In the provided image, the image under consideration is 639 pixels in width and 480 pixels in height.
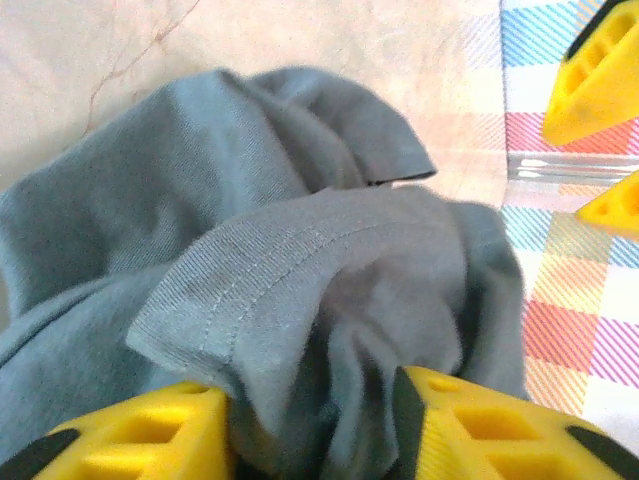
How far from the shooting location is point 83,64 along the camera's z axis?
11.5 centimetres

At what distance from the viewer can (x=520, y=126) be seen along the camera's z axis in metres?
0.667

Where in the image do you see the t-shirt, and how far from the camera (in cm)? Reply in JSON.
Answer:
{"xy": [300, 261], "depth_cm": 8.3}

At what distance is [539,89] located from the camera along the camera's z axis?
0.597 meters

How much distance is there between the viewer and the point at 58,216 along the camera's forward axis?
0.332ft

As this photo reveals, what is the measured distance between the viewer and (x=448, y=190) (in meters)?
0.419

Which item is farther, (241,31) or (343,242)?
(241,31)

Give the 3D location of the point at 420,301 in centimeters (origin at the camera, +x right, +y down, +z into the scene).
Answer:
(3.1, 1.8, 11.5)

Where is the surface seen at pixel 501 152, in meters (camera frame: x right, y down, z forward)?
(0.291, -0.138, 0.608)

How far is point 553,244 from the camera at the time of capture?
0.628 m

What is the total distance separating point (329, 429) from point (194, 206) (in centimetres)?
8.2

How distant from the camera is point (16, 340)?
9.0cm

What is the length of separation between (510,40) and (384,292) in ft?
1.966

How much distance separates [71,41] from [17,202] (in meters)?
0.052

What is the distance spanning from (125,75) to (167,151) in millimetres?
28

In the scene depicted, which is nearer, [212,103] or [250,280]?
[250,280]

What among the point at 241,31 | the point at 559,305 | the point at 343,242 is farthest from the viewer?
the point at 559,305

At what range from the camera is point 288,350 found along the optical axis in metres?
0.076
